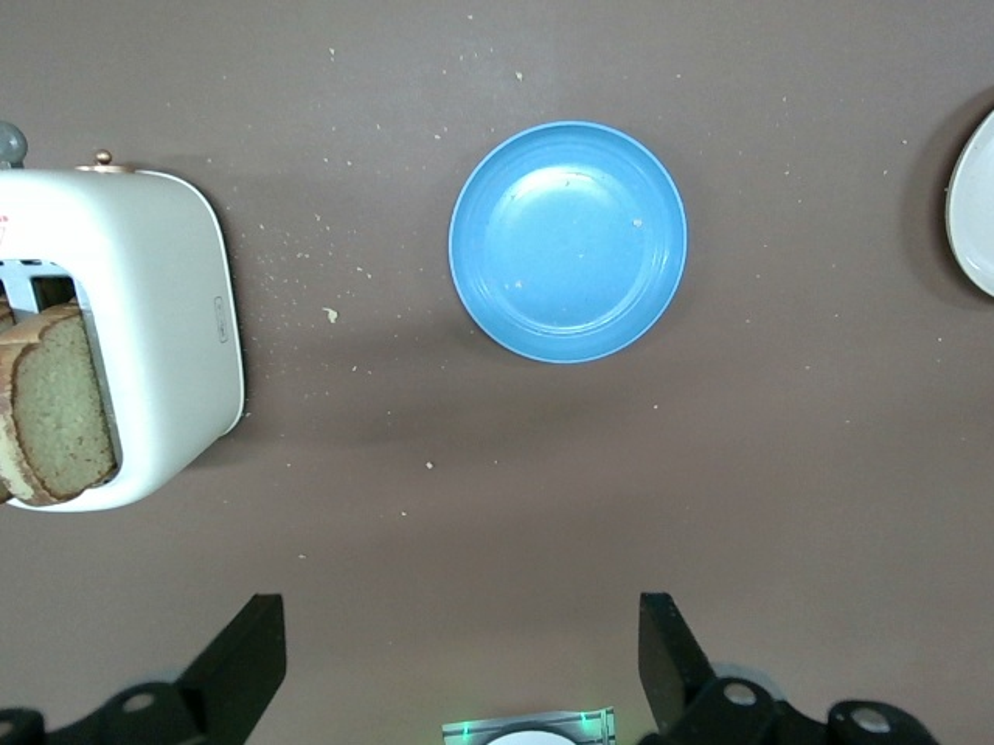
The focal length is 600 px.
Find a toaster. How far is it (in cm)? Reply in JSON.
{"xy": [126, 241], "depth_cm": 36.2}
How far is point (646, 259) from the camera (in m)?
0.52
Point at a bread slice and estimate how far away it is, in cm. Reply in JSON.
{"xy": [56, 450], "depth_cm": 34.3}
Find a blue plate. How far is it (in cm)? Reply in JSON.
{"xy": [567, 233], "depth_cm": 51.5}
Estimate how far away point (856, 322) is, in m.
0.55
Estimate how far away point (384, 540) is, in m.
0.60
